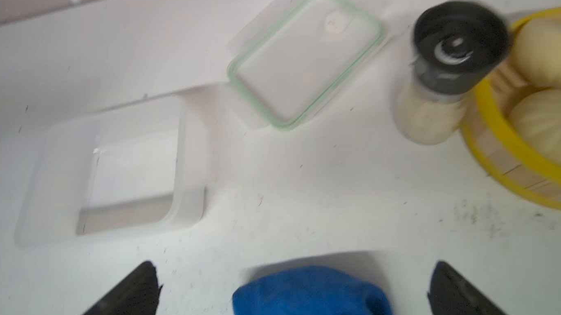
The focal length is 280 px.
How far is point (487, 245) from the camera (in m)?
0.254
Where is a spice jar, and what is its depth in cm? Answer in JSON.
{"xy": [460, 34], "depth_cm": 21.1}
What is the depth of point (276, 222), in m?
0.302
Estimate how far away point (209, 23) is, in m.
0.457
